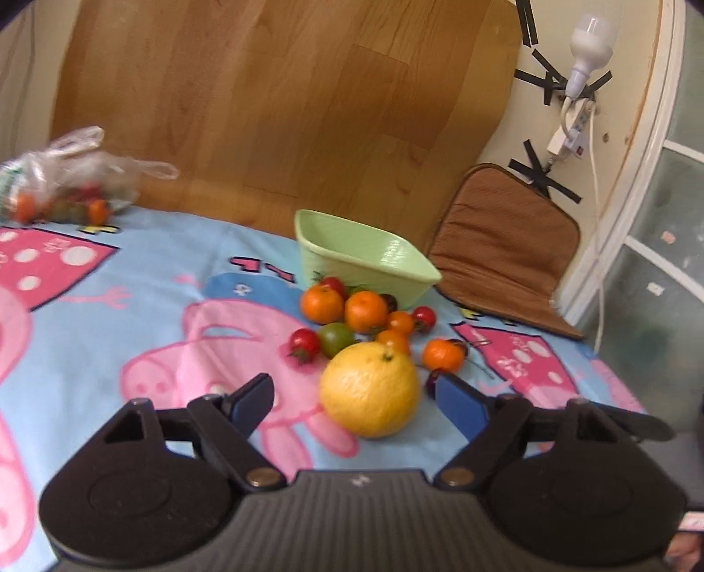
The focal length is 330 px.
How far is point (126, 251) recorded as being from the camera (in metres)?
0.275

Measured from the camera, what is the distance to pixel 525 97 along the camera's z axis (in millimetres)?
454

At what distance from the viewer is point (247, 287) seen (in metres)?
0.306

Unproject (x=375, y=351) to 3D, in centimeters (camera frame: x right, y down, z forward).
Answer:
(0.9, 2.9, 19.6)

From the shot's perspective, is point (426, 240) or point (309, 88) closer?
point (309, 88)

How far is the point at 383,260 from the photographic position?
0.489 metres

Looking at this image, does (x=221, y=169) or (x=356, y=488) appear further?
(x=221, y=169)

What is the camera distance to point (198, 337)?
8.52 inches

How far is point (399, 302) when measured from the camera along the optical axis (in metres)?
0.376

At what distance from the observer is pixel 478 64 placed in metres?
0.396

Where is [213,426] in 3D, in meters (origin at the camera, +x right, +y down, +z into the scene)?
(-0.040, 0.033, 0.078)

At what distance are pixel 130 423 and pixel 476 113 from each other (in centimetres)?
55.7

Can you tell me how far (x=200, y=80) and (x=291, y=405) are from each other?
460mm

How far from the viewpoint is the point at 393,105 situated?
42.1 centimetres

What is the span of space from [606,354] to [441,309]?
51.2cm

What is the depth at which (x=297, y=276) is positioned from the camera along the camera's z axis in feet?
1.193

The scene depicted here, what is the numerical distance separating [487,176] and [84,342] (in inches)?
23.54

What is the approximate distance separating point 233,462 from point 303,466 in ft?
0.384

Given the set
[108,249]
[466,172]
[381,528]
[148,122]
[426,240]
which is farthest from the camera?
[426,240]

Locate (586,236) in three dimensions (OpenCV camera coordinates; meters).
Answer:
(0.552, -0.163, 0.650)

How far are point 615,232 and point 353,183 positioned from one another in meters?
0.621

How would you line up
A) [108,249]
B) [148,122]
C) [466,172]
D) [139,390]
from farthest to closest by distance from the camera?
1. [466,172]
2. [148,122]
3. [108,249]
4. [139,390]
